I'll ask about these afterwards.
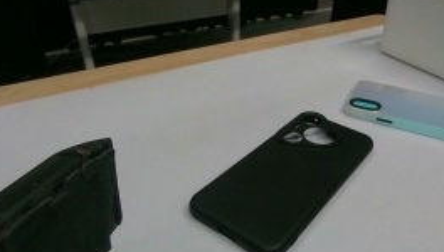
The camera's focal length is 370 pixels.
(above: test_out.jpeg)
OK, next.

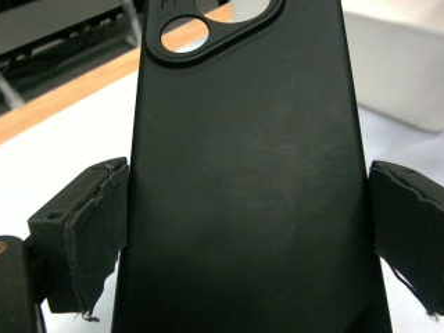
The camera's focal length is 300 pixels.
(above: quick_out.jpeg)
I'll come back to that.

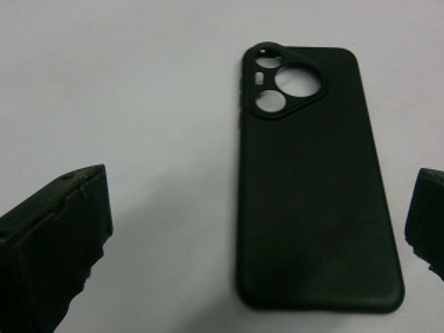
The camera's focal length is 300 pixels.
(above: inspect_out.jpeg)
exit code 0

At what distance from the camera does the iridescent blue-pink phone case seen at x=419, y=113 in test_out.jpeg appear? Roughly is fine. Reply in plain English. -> Seen from the camera, the iridescent blue-pink phone case seen at x=419, y=113 in test_out.jpeg lies at a depth of 360 mm.
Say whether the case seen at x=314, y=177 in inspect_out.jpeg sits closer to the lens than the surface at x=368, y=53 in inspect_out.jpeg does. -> Yep.
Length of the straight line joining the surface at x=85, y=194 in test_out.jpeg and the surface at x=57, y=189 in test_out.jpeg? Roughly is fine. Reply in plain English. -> Measured point to point, the surface at x=85, y=194 in test_out.jpeg and the surface at x=57, y=189 in test_out.jpeg are 8 mm apart.
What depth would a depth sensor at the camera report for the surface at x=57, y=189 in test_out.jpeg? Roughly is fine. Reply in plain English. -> As far as I can tell, the surface at x=57, y=189 in test_out.jpeg is 72 mm from the camera.
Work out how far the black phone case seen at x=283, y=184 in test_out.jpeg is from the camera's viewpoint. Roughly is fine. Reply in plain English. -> From the lens, the black phone case seen at x=283, y=184 in test_out.jpeg is about 269 mm away.
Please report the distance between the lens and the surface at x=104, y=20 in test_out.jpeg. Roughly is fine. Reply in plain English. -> In camera coordinates, the surface at x=104, y=20 in test_out.jpeg has a depth of 1699 mm.
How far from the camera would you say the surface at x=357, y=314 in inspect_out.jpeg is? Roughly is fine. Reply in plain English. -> The distance from the camera to the surface at x=357, y=314 in inspect_out.jpeg is 137 mm.
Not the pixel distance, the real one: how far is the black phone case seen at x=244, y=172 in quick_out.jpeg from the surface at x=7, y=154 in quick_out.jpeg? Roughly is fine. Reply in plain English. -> The surface at x=7, y=154 in quick_out.jpeg lies at a distance from the black phone case seen at x=244, y=172 in quick_out.jpeg of about 337 mm.
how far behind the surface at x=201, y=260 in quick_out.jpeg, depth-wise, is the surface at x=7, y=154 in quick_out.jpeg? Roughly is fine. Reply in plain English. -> Seen from the camera, the surface at x=7, y=154 in quick_out.jpeg lies further off than the surface at x=201, y=260 in quick_out.jpeg by about 244 mm.
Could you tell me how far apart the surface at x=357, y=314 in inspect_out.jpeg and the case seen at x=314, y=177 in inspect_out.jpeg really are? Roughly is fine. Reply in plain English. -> The estimated distance from the case seen at x=314, y=177 in inspect_out.jpeg to the surface at x=357, y=314 in inspect_out.jpeg is 68 mm.
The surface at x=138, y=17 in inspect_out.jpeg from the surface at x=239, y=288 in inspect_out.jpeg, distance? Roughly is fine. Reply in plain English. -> Between the surface at x=138, y=17 in inspect_out.jpeg and the surface at x=239, y=288 in inspect_out.jpeg, the distance is 213 mm.
